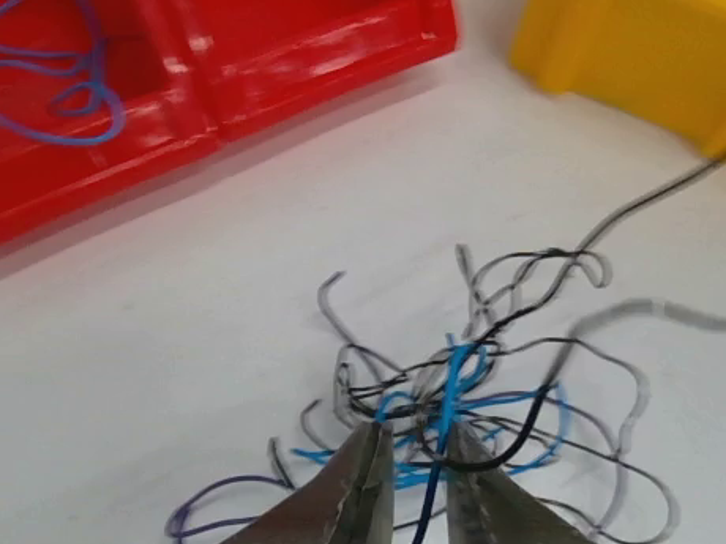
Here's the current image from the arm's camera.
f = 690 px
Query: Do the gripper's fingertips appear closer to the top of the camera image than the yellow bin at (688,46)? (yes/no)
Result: No.
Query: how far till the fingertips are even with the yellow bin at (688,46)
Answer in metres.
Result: 0.213
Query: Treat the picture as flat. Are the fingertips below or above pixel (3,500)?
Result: Above.
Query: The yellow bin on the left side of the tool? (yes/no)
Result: No.
